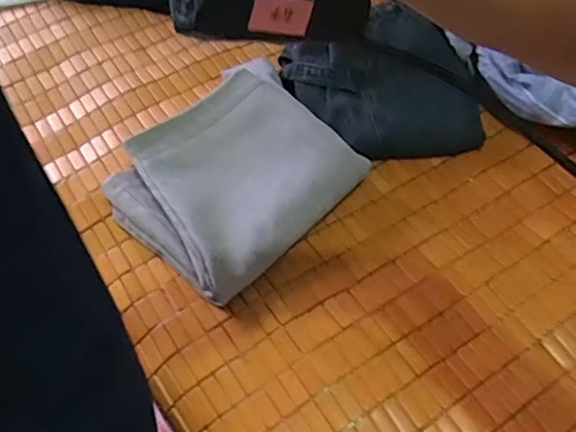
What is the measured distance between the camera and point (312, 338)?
57.1cm

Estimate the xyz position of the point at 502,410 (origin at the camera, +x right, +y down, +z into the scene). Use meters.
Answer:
(0.197, 0.179, 0.537)

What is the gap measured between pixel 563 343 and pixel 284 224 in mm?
301

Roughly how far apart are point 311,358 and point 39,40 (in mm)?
578

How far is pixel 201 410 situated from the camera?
1.799ft

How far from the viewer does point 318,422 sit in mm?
526

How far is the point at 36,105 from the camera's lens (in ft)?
2.46

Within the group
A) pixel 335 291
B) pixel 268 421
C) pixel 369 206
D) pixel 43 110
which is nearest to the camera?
pixel 268 421

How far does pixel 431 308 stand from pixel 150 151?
1.109ft

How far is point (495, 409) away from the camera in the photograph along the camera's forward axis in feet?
1.76

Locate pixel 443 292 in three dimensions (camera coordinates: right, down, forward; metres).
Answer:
(0.162, 0.079, 0.607)

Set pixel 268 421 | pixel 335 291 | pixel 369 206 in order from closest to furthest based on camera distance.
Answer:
1. pixel 268 421
2. pixel 335 291
3. pixel 369 206

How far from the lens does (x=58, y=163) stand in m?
0.70

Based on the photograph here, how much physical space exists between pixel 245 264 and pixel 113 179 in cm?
17.2

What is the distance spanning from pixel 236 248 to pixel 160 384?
150 mm

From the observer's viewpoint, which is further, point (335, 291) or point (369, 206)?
point (369, 206)

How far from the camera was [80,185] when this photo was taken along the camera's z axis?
0.68m

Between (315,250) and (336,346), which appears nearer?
(336,346)

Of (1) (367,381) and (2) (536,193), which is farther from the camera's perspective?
(2) (536,193)

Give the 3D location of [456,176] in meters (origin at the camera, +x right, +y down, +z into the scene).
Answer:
(0.203, -0.048, 0.708)

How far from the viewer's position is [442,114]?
2.381 feet

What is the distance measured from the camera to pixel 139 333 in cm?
58.9

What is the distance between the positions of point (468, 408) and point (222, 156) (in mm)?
354
